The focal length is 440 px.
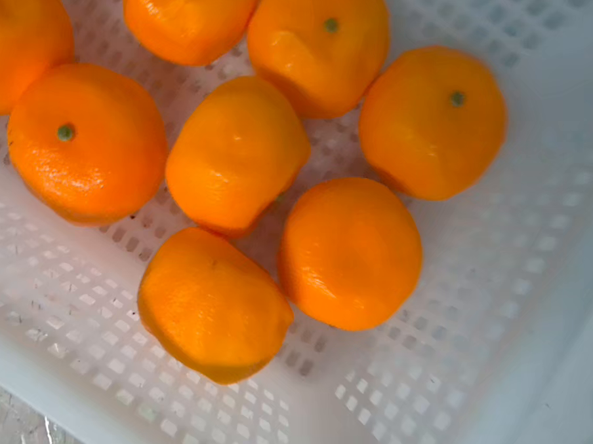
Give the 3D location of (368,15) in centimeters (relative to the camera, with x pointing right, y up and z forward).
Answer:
(3.4, 9.6, 22.7)

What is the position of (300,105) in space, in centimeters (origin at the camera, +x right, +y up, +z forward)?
(0.1, 5.6, 23.2)

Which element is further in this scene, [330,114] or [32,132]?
[330,114]

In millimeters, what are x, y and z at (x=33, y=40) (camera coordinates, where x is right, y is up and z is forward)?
(-126, 80, 200)

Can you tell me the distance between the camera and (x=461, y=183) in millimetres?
236

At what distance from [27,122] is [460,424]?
8.94 inches

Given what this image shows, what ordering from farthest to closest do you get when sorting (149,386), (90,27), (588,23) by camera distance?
(90,27)
(588,23)
(149,386)

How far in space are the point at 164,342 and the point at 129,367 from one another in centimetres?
1.8

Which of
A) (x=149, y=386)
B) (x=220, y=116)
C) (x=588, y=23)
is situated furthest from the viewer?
(x=588, y=23)

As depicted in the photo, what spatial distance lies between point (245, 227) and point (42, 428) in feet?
0.568

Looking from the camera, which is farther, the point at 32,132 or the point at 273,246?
the point at 273,246

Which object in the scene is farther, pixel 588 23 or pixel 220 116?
pixel 588 23

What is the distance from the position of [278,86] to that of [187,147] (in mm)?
57

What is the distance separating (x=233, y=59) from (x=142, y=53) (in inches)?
2.16

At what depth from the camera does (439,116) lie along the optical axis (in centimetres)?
23.1

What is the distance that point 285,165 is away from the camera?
0.207m

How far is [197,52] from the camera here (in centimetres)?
23.2

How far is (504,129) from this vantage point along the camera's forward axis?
0.800 ft

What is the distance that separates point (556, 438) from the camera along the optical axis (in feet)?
0.977

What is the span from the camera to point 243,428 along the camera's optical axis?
20.2cm

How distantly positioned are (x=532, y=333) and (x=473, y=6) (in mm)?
158

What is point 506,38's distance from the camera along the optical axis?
0.248 metres

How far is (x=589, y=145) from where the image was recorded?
0.222 meters
